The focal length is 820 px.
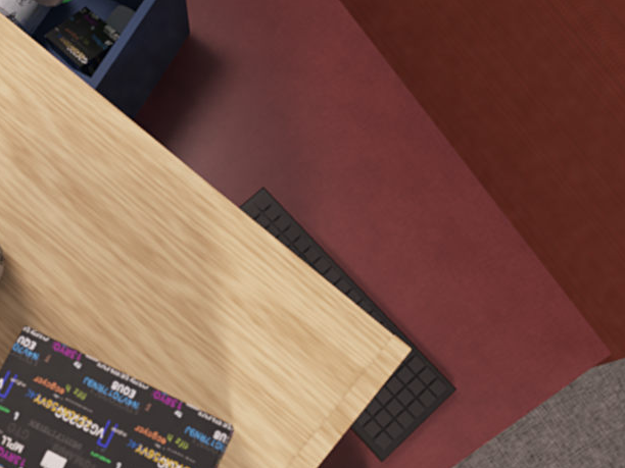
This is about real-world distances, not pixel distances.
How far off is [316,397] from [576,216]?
556mm

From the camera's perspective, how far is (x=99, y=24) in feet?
3.415

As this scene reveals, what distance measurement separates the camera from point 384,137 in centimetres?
112.8

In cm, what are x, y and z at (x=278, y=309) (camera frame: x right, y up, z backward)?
(-2.2, -4.8, -51.7)

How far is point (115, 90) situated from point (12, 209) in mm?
501

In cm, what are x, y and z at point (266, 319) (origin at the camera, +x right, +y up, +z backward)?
(-2.9, -5.4, -51.5)

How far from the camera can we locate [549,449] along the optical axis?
69.81 inches

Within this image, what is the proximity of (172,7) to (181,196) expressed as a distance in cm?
57.5

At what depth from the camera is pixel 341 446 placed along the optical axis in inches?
39.67

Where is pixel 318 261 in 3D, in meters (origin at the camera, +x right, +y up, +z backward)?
(0.007, -0.036, -1.053)

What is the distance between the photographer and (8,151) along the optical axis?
0.532m

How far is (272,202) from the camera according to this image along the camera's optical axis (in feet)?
3.524

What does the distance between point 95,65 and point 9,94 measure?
0.502 m

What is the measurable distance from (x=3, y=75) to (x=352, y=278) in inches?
23.93

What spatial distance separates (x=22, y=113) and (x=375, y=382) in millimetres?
294

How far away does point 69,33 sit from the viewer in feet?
3.408

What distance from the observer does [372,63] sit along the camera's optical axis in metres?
1.159

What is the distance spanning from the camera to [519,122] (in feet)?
3.114
